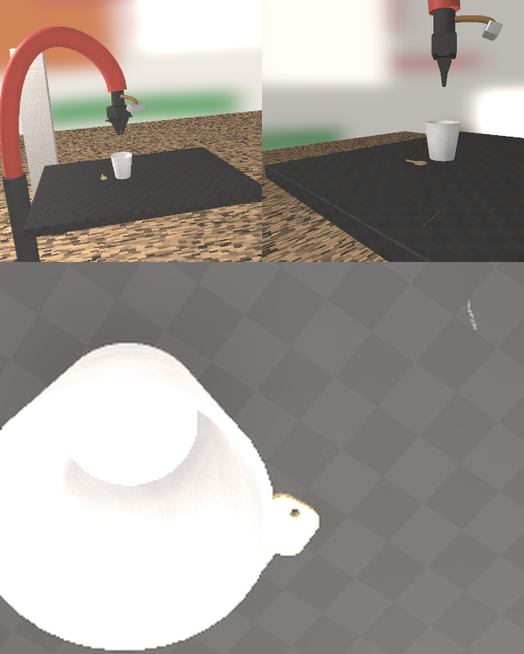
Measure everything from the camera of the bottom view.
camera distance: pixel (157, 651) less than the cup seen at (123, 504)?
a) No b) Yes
a
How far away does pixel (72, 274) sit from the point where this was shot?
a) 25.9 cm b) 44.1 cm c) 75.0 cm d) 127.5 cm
a
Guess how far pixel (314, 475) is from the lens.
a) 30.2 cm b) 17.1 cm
a
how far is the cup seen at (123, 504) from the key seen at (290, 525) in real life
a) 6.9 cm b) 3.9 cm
a
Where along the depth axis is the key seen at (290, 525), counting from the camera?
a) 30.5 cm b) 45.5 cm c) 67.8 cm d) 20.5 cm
a
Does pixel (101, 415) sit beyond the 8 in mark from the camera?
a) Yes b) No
a
